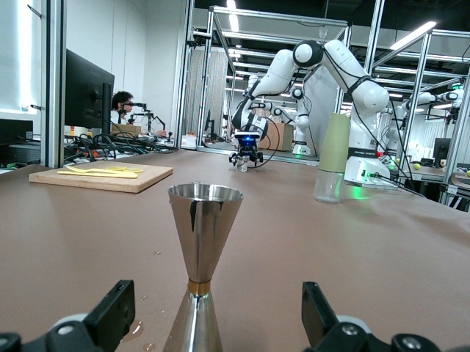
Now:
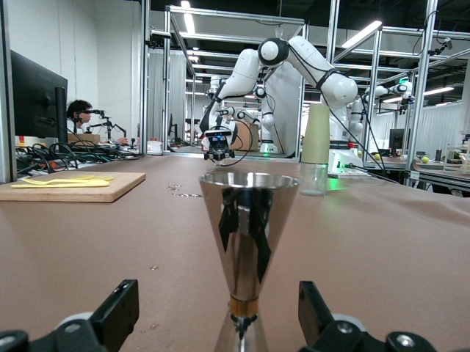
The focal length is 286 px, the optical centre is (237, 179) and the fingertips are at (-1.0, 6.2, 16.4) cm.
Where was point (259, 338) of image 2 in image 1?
[208, 312]
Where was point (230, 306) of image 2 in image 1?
[188, 286]
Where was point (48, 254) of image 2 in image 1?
[77, 233]
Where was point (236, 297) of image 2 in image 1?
[192, 280]
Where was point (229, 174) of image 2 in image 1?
[195, 186]
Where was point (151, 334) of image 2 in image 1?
[140, 303]
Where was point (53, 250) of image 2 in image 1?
[81, 230]
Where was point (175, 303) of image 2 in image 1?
[165, 282]
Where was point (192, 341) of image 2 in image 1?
[170, 312]
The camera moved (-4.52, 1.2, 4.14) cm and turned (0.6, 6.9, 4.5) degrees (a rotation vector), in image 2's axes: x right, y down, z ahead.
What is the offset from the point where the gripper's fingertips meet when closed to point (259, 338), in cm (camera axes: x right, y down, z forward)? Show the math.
Same point in image 1: (208, 312)
Lens distortion: small
Without the rotation = (208, 312) rotated by (-0.6, -6.9, -4.5) degrees = (183, 321)
Shift in x = 183 - 259 = -76 px
Pixels from centre = 183 - 237 = -54 px
Depth = (focal length * move right - pixels from centre * move ahead) / shift = (286 * (-4.52) - (-54) * 4.14) / (-76) = (-1292.72 - (-223.56)) / (-76) = -1069.16 / (-76) = 14.1 cm
Right of the camera: about 1.1 cm
Down from the camera: about 8.0 cm
Offset = (right, down, depth) - fingertips = (1.1, 8.0, 14.1) - (-1.0, 6.2, 16.4) = (2.1, 1.8, -2.3) cm
If I closed now, would that point be between the fingertips? maybe
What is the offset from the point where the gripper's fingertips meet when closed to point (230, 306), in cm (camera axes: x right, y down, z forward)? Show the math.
Same point in image 1: (188, 286)
Lens distortion: small
Without the rotation = (188, 286) rotated by (-0.6, -6.9, -4.5) degrees = (160, 297)
Shift in x = 160 - 230 = -70 px
Pixels from centre = 160 - 237 = -77 px
Depth = (focal length * move right - pixels from centre * move ahead) / shift = (286 * (-4.52) - (-77) * 4.14) / (-70) = (-1292.72 - (-318.78)) / (-70) = -973.94 / (-70) = 13.9 cm
Right of the camera = (x - centre x) * depth / focal length = (230 - 237) * 13.9 / 286 = -0.3 cm
Down from the camera = (y - centre y) * depth / focal length = (306 - 179) * 13.9 / 286 = 6.2 cm
Offset = (right, down, depth) - fingertips = (-0.3, 6.2, 13.9) - (-1.0, 6.2, 16.4) = (0.7, 0.0, -2.5) cm
If I closed now, would that point be between the fingertips? maybe
